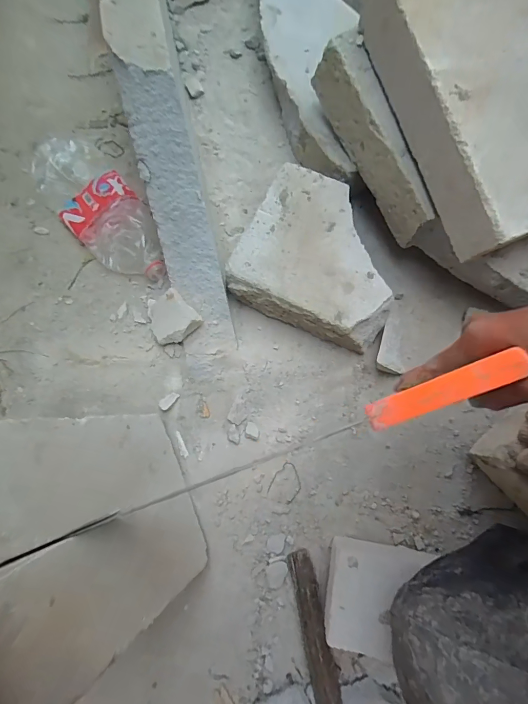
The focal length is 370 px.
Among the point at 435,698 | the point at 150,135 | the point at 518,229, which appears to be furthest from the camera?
the point at 150,135

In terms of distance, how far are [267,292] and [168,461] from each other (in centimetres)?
25.5

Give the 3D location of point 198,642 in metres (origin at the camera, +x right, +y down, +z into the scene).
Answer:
(-0.081, 0.359, 0.456)

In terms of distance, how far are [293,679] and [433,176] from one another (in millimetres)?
616

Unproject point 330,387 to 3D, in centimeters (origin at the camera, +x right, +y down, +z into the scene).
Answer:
(9.6, 5.1, 53.2)

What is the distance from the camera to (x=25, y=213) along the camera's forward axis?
2.002 feet

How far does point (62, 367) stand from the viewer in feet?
1.79

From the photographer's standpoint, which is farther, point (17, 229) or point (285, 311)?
point (17, 229)

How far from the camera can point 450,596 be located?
0.30 meters

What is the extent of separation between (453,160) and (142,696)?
0.71 meters

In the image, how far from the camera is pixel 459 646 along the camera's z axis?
271mm

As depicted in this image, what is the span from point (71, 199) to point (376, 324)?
51.5 centimetres

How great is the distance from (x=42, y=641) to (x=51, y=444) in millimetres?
138

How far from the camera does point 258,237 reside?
513 millimetres

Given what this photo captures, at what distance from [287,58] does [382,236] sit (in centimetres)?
32.0

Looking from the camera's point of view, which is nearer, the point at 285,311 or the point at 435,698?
the point at 435,698

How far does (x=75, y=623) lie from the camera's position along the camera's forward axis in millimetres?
264

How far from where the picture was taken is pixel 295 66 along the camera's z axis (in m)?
0.58

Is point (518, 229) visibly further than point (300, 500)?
No

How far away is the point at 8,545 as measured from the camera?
0.807ft

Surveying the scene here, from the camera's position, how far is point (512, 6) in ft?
1.30

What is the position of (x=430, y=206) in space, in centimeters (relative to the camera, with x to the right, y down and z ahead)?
(20.2, -17.6, 44.7)

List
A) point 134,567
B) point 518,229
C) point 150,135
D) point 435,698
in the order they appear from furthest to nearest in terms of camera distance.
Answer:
point 150,135
point 518,229
point 134,567
point 435,698
